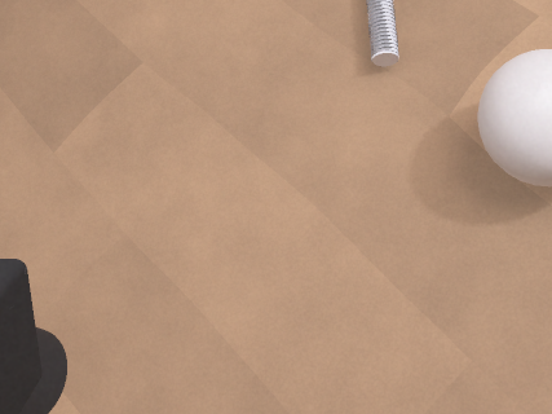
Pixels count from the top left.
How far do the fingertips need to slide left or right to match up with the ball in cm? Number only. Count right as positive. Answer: 5.3
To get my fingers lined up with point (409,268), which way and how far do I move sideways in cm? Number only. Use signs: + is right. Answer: 1.7
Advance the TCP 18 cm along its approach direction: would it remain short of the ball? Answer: no
